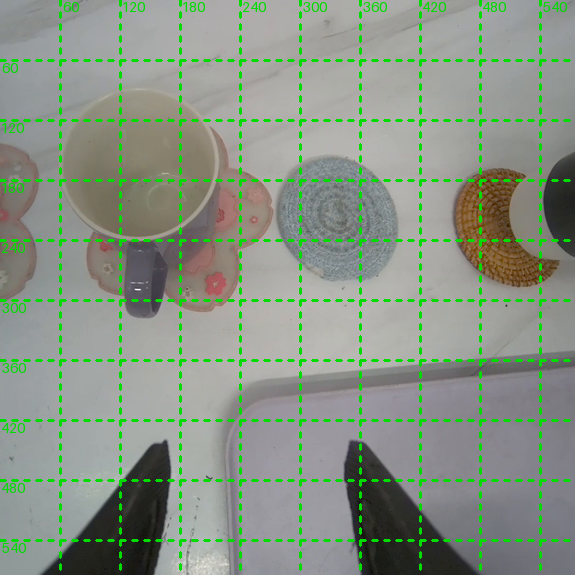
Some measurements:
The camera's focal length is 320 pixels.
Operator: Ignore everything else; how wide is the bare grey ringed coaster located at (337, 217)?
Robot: 11.0 centimetres
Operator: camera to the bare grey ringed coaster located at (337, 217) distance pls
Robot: 28.0 centimetres
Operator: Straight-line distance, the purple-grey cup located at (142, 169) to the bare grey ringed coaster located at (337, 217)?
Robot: 16.4 centimetres
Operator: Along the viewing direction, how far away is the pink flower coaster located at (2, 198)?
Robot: 25.3 centimetres
